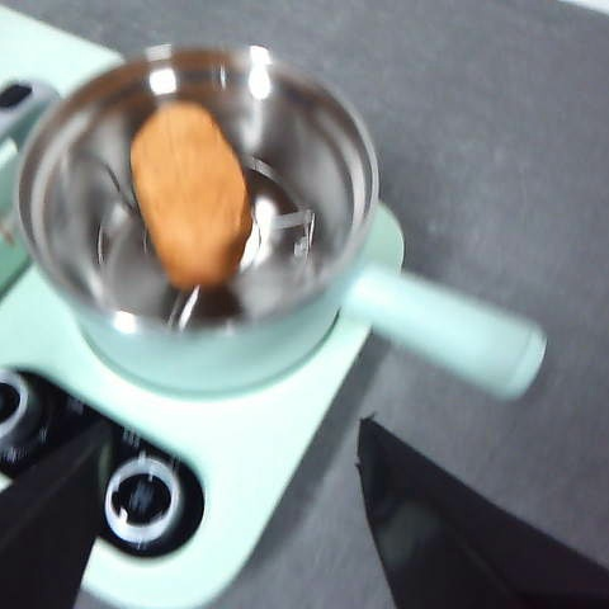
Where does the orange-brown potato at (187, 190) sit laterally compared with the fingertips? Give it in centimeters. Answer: 2.0 centimeters left
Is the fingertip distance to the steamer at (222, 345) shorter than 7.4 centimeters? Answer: No
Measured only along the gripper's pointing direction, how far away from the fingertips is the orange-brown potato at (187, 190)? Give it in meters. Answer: 0.144 meters
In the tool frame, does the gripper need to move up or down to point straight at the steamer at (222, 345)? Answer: Down
